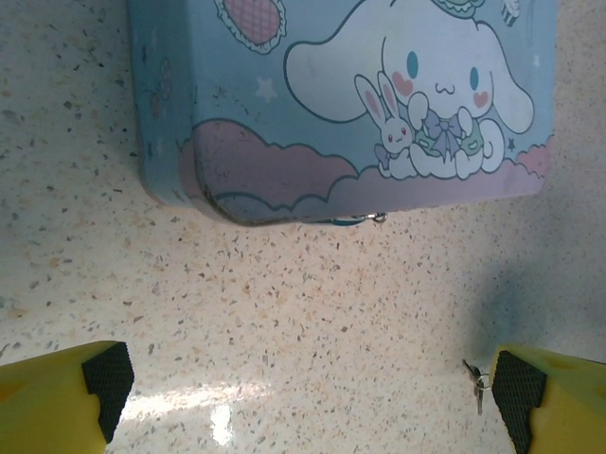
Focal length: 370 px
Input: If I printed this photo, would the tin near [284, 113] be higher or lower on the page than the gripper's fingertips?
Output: higher
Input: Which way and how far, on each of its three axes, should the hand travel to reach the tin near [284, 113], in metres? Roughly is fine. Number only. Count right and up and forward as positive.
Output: (-0.01, 0.06, 0.03)
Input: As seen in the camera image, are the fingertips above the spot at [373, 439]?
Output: yes
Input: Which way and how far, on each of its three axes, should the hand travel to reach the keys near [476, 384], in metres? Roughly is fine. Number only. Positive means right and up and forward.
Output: (0.14, -0.17, 0.14)
